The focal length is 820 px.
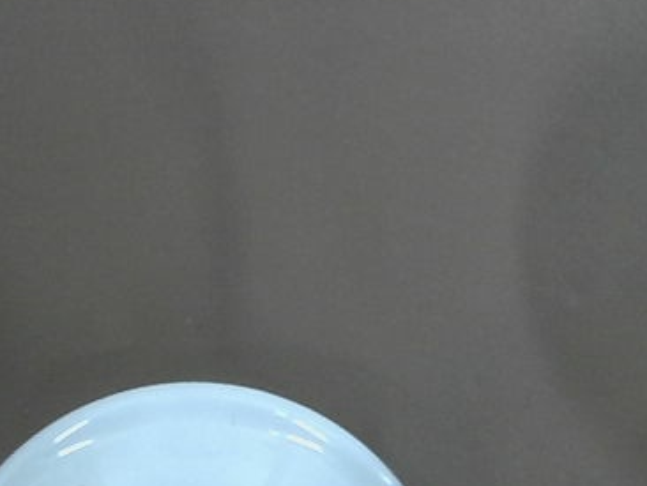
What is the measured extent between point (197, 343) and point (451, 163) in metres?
0.07

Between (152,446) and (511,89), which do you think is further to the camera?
(511,89)

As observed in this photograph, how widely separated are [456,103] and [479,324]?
0.162 feet

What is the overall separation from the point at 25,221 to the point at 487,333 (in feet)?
0.34

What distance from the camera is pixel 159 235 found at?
0.585 feet

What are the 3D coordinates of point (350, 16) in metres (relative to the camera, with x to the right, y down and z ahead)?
(0.006, -0.050, 0.186)

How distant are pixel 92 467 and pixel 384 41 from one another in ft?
0.36

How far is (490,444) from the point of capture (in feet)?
0.60

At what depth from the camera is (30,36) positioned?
0.584 ft

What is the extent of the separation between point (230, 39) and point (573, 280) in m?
0.09

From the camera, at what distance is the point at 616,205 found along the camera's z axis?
0.625 feet

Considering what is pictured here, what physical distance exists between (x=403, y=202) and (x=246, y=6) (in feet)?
0.18

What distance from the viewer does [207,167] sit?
18.0cm

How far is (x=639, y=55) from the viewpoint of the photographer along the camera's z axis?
194mm

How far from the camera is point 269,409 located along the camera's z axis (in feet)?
0.53

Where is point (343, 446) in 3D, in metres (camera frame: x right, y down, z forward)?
(0.004, 0.041, 0.164)

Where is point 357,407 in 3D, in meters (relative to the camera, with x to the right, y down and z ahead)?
(0.008, 0.036, 0.180)

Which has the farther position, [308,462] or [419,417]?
[419,417]

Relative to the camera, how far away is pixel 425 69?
0.615 ft

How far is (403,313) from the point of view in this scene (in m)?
0.18

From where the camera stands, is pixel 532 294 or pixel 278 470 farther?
pixel 532 294
